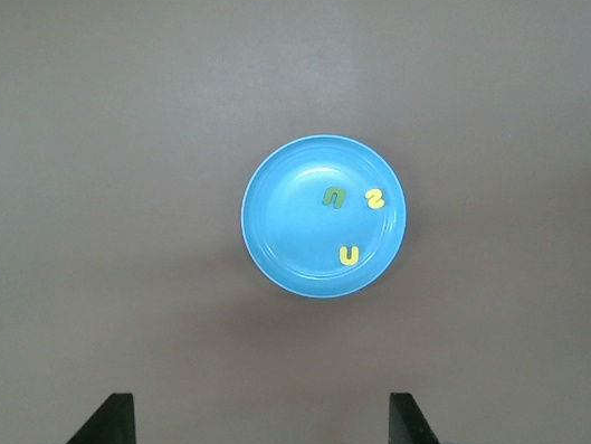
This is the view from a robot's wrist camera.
please estimate depth for pixel (466, 260)
Give it in mm. A rough figure will do. -> 558mm or so.
I want to know how far pixel (234, 399) is from the camera. Give it in mm. A rough figure will do. -> Roughly 578mm from the viewpoint.
Find the depth of pixel (525, 157). Give it in mm. A rough figure will do. -> Somewhere near 540mm.
Work out how far pixel (410, 249) is from the camera's viewpoint. Give it in mm. A rough figure will do. -> About 554mm from the camera.
Along the viewing direction, how far away is pixel (98, 102), in mm? A rough figure will do. -> Around 515mm.
